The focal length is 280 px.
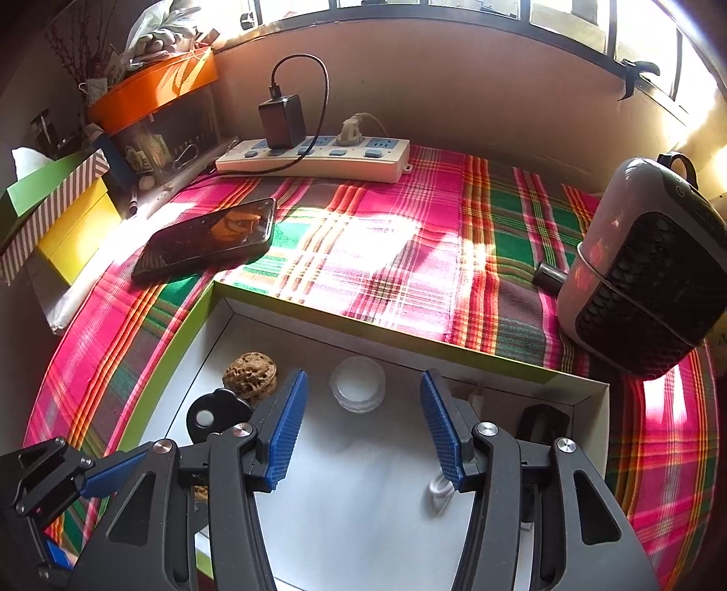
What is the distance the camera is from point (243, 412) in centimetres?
12.1

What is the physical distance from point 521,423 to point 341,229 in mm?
195

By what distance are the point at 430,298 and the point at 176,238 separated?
0.805 ft

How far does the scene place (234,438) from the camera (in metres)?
0.07

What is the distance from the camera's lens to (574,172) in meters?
0.29

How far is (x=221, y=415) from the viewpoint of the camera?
0.384ft

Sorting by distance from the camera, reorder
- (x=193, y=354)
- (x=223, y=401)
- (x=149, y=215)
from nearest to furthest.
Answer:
(x=223, y=401)
(x=193, y=354)
(x=149, y=215)

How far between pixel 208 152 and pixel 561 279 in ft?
1.85

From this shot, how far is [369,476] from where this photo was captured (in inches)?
4.74

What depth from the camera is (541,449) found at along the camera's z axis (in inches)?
2.60

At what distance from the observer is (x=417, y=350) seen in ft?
0.44

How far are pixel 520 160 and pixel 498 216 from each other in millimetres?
187

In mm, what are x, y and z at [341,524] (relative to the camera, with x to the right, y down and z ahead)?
(-10, 108, 106)

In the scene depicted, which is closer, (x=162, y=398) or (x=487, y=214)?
(x=162, y=398)

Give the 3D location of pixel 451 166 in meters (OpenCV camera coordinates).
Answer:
(0.108, -0.166, 0.295)

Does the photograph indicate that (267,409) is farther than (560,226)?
No

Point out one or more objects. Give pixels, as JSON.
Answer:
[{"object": "clear jar", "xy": [358, 382]}]

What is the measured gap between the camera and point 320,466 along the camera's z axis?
12.4cm
